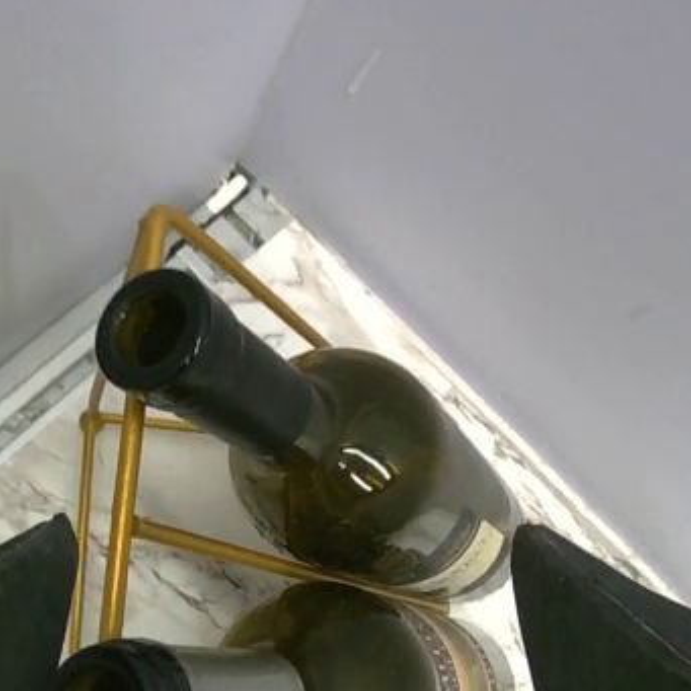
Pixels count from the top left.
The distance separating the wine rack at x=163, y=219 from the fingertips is 10.0 cm.
